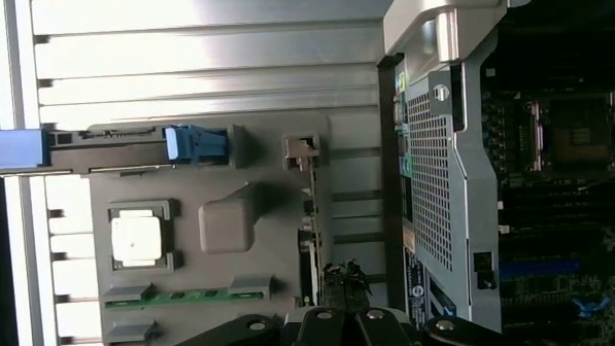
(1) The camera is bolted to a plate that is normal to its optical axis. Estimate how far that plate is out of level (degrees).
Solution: 4
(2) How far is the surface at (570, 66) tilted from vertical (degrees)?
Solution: 88
